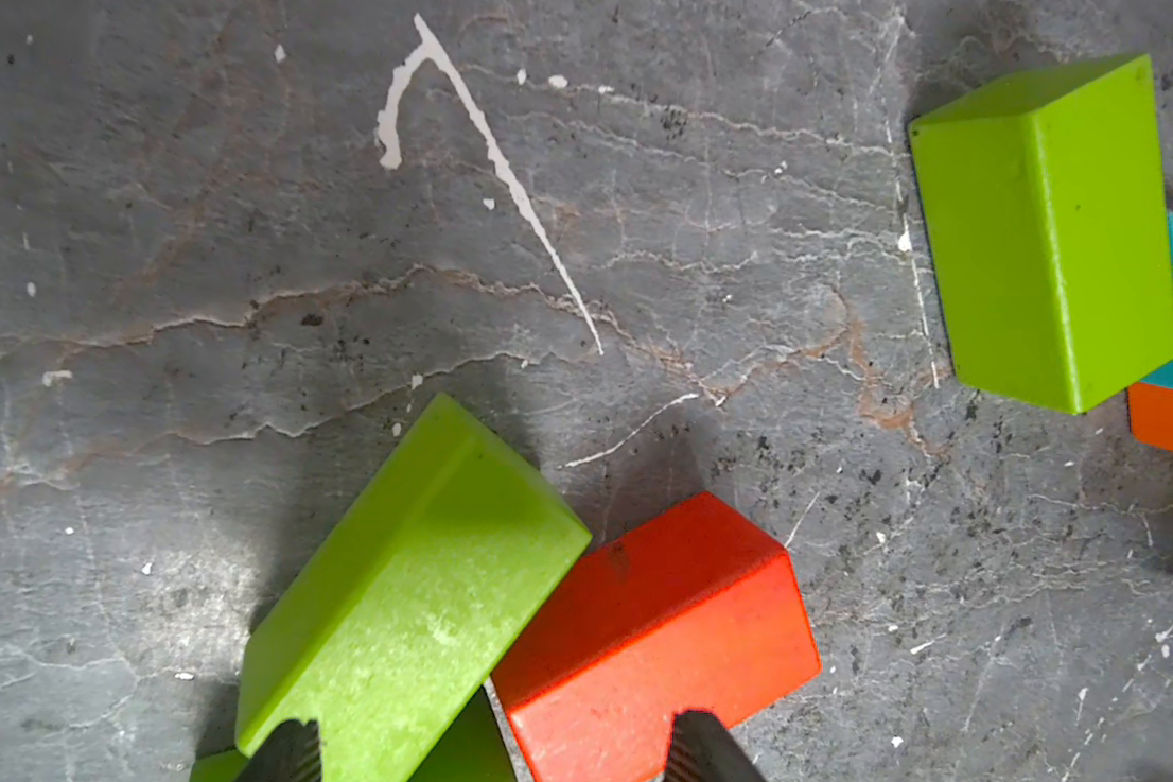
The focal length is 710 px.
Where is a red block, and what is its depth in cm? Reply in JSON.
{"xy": [669, 626], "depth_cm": 13.0}
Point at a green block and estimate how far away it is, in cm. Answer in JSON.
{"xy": [1037, 158], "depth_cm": 13.1}
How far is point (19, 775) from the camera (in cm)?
13.5
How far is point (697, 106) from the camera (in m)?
0.143
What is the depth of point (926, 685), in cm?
19.1
